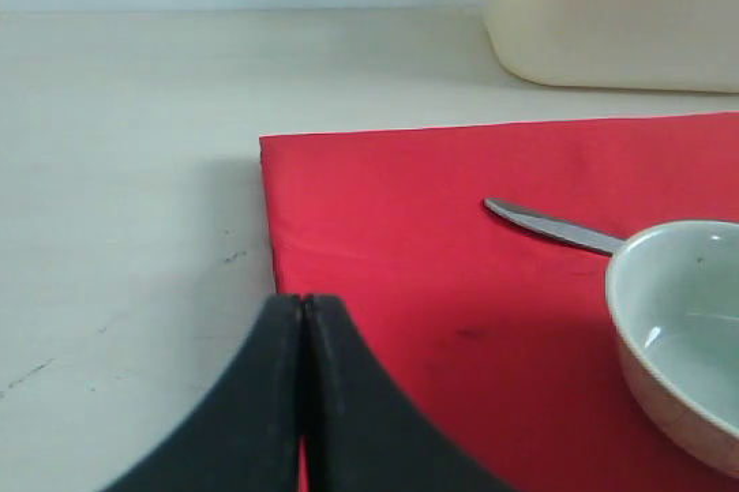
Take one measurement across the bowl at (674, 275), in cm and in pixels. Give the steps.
Physical size ≈ 9.0 cm
Edge pixels: (672, 222), (672, 439)
Size in pixels = 439 − 222 = 217 px
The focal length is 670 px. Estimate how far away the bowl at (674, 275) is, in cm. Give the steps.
Depth = focal length × physical size / size in pixels = 670 × 9.0 / 217 = 27.8 cm
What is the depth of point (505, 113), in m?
0.501
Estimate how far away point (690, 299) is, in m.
0.307
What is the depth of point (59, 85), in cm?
53.7
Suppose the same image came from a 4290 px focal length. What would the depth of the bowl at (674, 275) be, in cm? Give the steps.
Depth = focal length × physical size / size in pixels = 4290 × 9.0 / 217 = 177.9 cm
